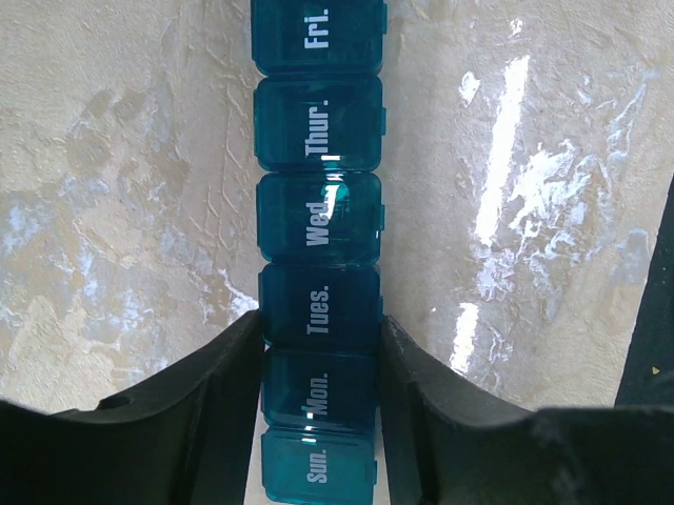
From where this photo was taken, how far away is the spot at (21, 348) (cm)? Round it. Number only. 17
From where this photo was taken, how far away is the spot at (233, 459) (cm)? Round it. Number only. 10
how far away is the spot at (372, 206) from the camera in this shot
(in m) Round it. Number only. 0.12
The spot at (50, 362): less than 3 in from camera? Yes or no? No
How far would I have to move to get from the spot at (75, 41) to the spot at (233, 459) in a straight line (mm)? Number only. 158
